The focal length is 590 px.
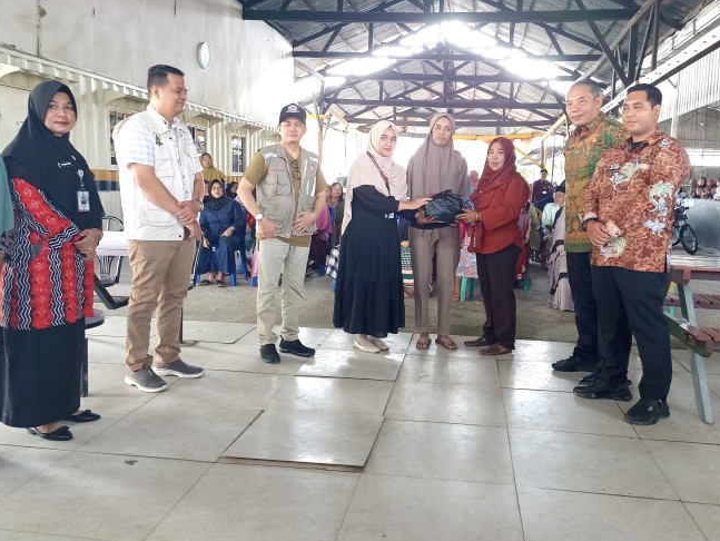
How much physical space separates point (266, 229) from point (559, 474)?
1.91 m

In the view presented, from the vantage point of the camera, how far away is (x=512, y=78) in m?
14.6

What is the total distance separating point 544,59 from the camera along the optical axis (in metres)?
11.7

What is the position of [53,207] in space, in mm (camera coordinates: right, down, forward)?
(-1169, -242, 2321)

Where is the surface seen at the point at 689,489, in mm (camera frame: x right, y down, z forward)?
(1153, 765, 2052)

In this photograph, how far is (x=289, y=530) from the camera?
181cm

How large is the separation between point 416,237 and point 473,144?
2177cm

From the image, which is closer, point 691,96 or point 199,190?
point 199,190

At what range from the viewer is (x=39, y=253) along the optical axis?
229 cm

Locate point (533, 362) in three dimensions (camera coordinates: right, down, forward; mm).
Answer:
(1039, 548, 3523)

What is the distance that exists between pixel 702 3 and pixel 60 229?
8.57 meters

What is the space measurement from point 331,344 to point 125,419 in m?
1.48

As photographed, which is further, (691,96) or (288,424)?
(691,96)

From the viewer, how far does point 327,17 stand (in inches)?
384

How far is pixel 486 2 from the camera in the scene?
1104cm

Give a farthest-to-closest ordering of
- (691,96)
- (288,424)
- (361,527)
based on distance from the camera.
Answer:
(691,96), (288,424), (361,527)

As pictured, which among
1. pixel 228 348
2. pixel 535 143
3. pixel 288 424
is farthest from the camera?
pixel 535 143

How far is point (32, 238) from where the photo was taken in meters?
2.28

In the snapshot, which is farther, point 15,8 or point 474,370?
point 15,8

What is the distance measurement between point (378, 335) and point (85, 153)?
4.77 m

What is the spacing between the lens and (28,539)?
1.76 meters

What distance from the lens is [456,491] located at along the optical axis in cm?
203

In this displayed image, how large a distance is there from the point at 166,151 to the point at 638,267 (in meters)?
2.22
